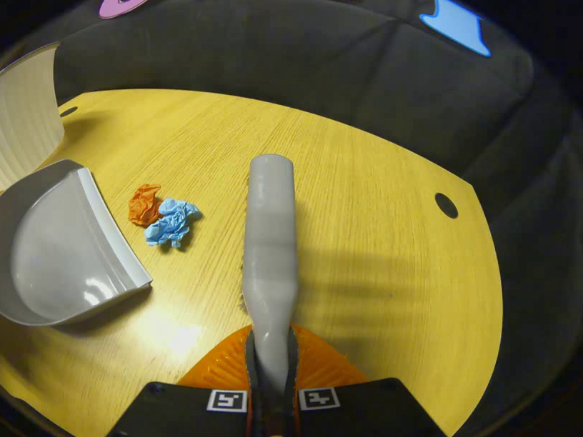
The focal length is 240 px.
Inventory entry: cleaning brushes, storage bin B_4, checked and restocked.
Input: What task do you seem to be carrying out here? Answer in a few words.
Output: Sweeping up crumpled scraps
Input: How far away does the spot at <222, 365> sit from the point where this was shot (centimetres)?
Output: ~8.0 cm
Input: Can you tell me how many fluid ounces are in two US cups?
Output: Two US cups equal 16 US fluid ounces.
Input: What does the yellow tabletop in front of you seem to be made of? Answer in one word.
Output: Wood
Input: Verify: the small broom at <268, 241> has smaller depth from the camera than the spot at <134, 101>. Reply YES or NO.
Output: YES
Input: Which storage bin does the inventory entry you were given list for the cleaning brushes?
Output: The cleaning brushes are listed in storage bin B_4.
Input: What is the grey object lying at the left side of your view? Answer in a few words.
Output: A grey dustpan
